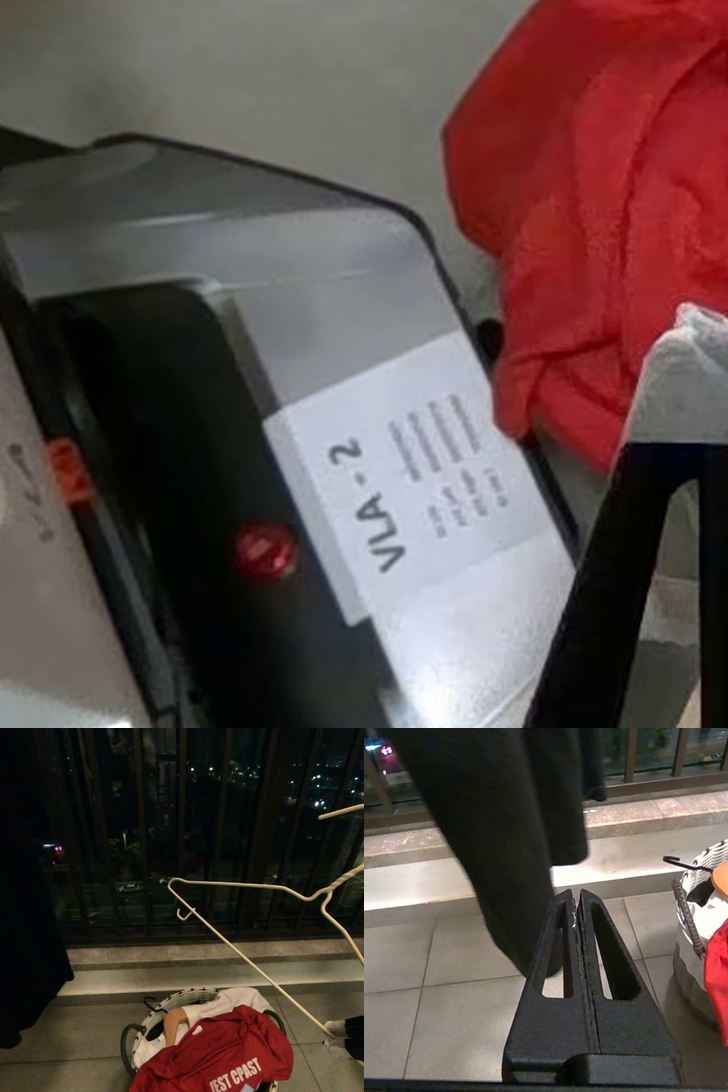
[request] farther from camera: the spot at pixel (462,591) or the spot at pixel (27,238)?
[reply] the spot at pixel (27,238)
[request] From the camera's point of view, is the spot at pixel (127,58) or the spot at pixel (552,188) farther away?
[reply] the spot at pixel (127,58)
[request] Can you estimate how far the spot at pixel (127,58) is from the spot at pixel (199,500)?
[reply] approx. 44.0 cm
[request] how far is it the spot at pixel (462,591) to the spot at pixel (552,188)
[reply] approx. 18.0 cm
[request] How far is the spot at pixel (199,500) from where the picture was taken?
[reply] approx. 62.1 cm
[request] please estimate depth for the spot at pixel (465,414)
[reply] approx. 59.8 cm
